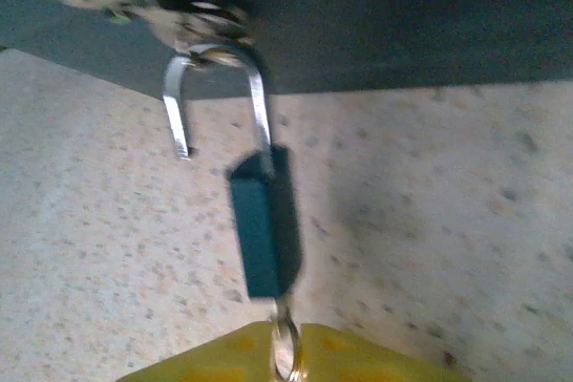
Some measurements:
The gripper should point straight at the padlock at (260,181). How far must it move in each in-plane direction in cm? Left by 0.5 cm, then up by 3.9 cm
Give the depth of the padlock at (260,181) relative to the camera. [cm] Around 7.9 cm
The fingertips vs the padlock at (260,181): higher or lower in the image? Lower
